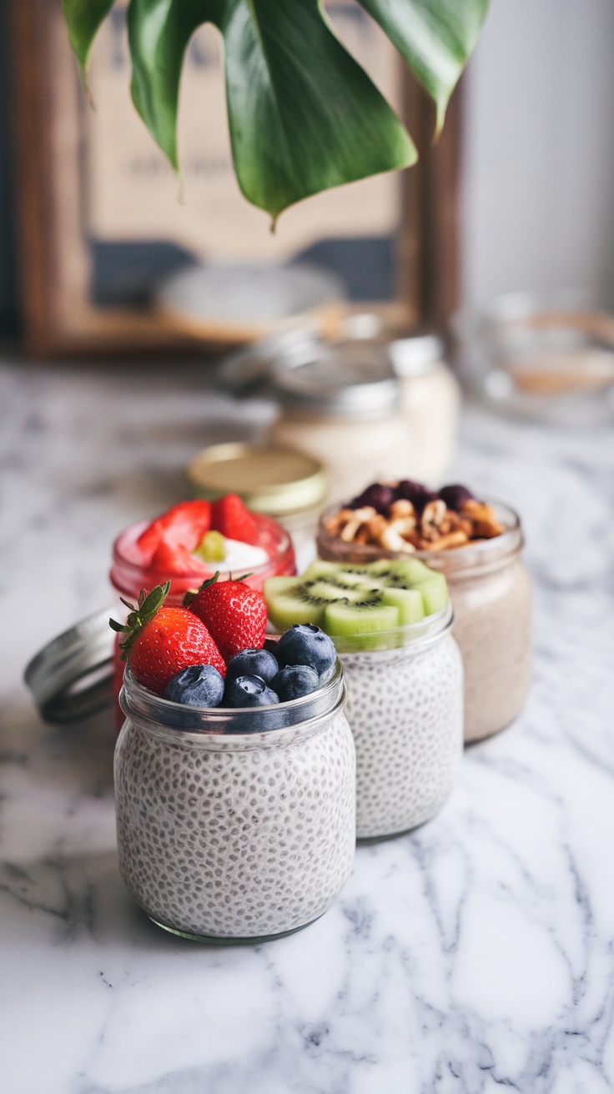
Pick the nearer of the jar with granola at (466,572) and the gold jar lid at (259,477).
jar with granola
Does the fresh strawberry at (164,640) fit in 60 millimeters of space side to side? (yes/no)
yes
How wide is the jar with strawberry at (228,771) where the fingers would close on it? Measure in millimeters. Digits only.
75
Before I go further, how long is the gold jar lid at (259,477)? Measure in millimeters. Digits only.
67
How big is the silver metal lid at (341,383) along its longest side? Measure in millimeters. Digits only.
65
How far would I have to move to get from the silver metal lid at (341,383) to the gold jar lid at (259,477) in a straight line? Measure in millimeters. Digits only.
107
